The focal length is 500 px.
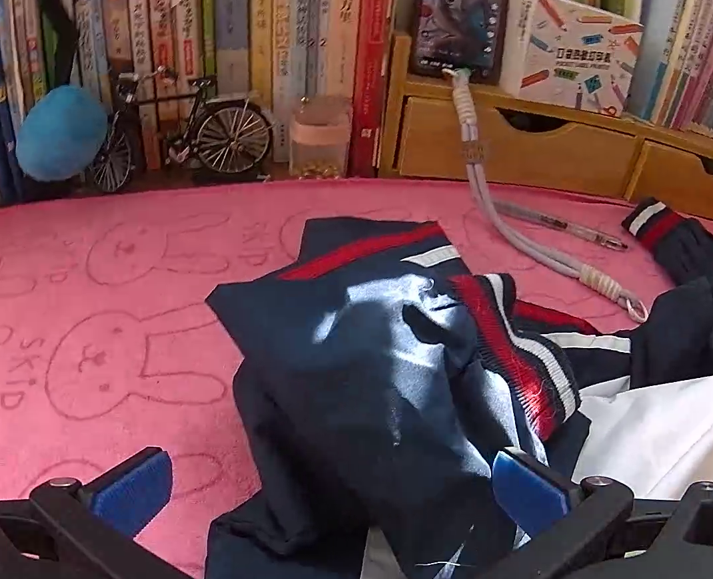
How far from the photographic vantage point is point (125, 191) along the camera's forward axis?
0.375 metres

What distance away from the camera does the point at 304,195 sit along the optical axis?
15.25 inches

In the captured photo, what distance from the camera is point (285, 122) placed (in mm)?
401

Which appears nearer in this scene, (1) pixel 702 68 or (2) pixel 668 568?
(2) pixel 668 568

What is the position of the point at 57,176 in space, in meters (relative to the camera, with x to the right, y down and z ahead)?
(-0.227, -0.092, 0.327)

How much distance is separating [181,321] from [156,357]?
3.0 centimetres

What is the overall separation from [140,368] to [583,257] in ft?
1.069

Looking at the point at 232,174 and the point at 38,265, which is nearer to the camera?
the point at 38,265

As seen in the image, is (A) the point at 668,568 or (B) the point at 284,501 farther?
(B) the point at 284,501

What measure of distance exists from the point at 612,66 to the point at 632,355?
0.270 metres

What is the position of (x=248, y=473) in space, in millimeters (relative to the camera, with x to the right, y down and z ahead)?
(-47, 79, 202)

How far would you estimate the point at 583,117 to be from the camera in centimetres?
39.3

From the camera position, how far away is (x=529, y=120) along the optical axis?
1.302 feet

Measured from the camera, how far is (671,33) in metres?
0.364

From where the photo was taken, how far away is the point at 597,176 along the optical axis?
42.9cm

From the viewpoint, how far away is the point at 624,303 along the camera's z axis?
32.3 centimetres

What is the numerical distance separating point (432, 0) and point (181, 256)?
0.284 metres

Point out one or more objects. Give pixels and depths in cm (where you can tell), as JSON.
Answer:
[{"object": "pink rabbit-print mat", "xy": [4, 327], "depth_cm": 24.9}, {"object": "white cable", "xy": [512, 235]}, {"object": "toy bicycle", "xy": [198, 129], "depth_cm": 37.8}, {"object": "blue plush ball", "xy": [60, 132], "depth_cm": 30.5}]
